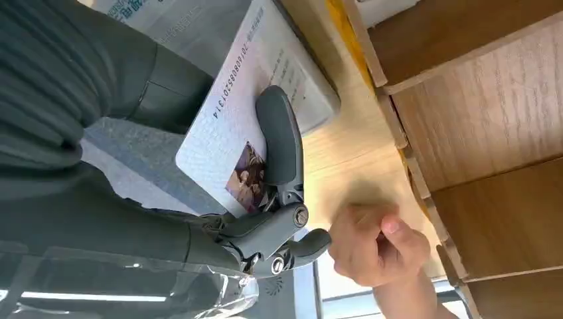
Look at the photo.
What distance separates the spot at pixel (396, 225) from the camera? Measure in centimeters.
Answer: 25.4 centimeters
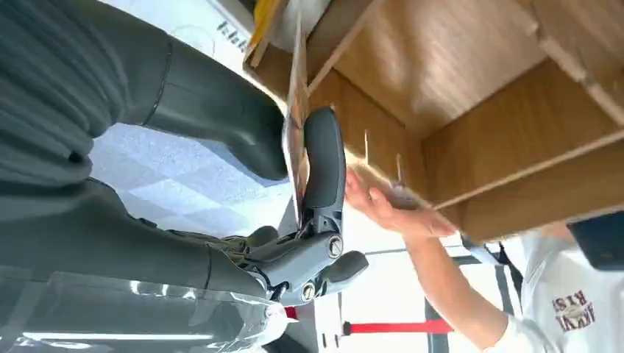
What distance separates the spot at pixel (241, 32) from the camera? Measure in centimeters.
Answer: 19.5 centimeters
